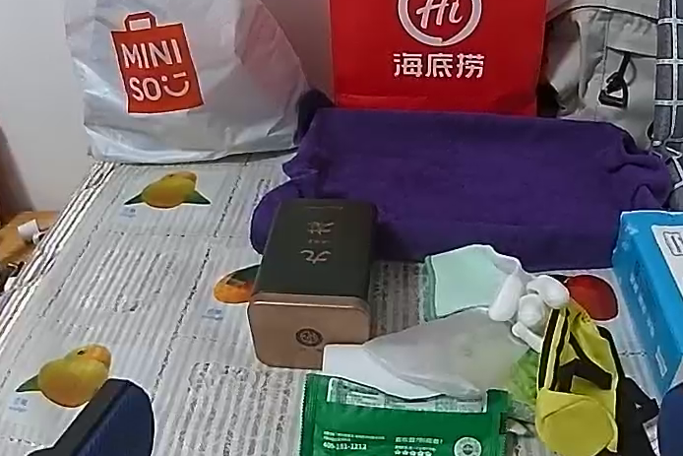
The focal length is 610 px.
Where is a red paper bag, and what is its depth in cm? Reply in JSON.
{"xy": [439, 1], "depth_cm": 59.0}
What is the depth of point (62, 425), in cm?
35.0
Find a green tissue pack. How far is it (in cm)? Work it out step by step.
Location: (404, 423)
Edges: (301, 418), (509, 435)
Size in the image = √((509 - 301)² + (435 - 418)²) = 209 px
True size ≈ 12.8 cm
Distance = focal length · true size / size in the image = 610 · 12.8 / 209 = 37.4 cm
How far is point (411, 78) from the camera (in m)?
0.641
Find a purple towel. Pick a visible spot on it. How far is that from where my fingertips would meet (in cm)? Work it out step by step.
Where the fingertips would meet: at (406, 370), depth ≈ 13.1 cm
Purple towel: at (466, 173), depth ≈ 61.7 cm
Ahead = object depth - fingertip depth = 61.7 - 13.1 = 48.6 cm
Right of the fingertips ≈ 6.1 cm
Down from the fingertips ≈ -7.4 cm
Total distance = √(ahead² + right² + down²) = √(48.6² + 6.1² + (-7.4)²) = 49.5 cm
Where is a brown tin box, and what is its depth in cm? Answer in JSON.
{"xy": [314, 282], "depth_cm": 39.4}
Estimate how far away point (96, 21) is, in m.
0.517
